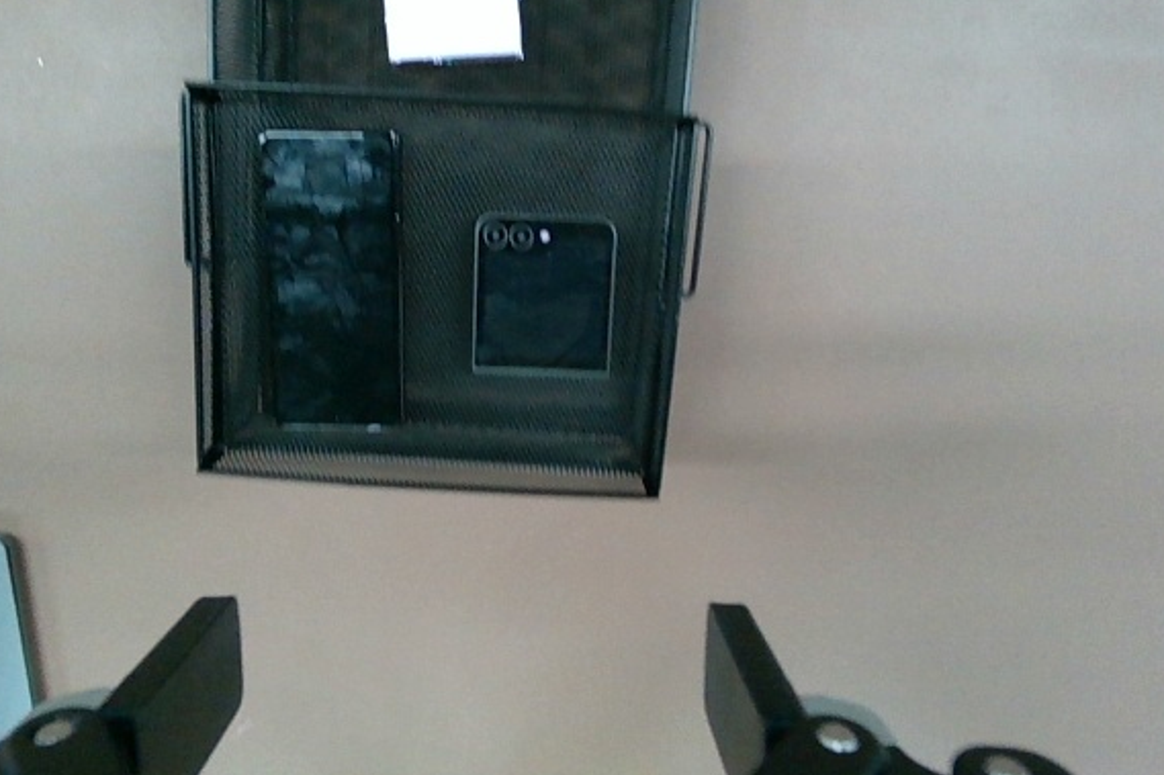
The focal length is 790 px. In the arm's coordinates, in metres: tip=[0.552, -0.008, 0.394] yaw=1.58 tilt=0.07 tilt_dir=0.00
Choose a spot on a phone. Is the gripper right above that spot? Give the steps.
Phone: at (330, 178)
Going straight down, the gripper lands at: (507, 358)
Error right in the image: about -0.089 m
Error up in the image: about 0.094 m
Image right, in the arm's axes = (cos(yaw), sin(yaw)) = (cos(1.58), sin(1.58)) = (-0.009, 1.000)
Image up, in the arm's axes = (-sin(yaw), cos(yaw)) = (-1.000, -0.009)
Move = error right * image right + error up * image up = -0.089 * (-0.009, 1.000) + 0.094 * (-1.000, -0.009) = (-0.093, -0.090) m
New position = tip + move = (0.552, -0.008) + (-0.093, -0.090) = (0.459, -0.098) m
Distance to move = sqrt((-0.093)^2 + (-0.090)^2) = 0.129 m
Lined up (within 0.02 m)? 0.129 >= 0.02, so no
